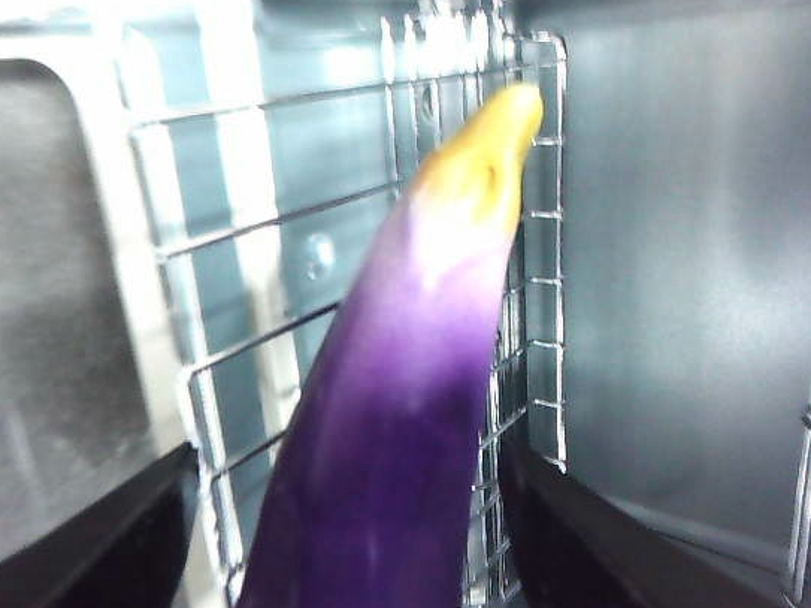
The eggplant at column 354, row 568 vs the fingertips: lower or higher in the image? Lower
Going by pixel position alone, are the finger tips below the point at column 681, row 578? No
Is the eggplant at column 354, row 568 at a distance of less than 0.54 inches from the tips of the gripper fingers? No
